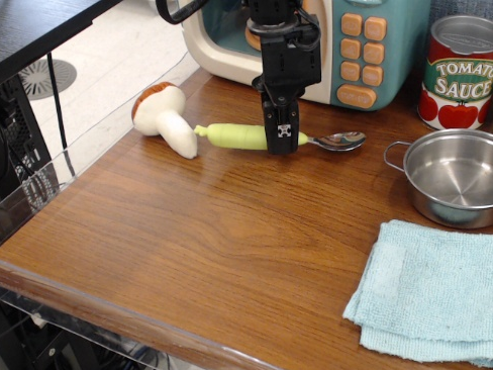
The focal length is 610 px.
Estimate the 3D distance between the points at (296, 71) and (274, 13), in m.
0.049
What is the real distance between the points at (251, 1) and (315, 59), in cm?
6.6
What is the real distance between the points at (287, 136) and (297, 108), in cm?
3.3
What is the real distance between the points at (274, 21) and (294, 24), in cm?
1.6
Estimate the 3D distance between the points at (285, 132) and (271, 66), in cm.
5.4
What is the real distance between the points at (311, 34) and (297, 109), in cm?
5.9
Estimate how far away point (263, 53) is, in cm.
48.0
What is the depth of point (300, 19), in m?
0.484
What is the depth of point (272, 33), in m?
0.464
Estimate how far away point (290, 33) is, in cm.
47.0
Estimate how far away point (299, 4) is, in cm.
46.4
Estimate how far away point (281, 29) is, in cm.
46.4
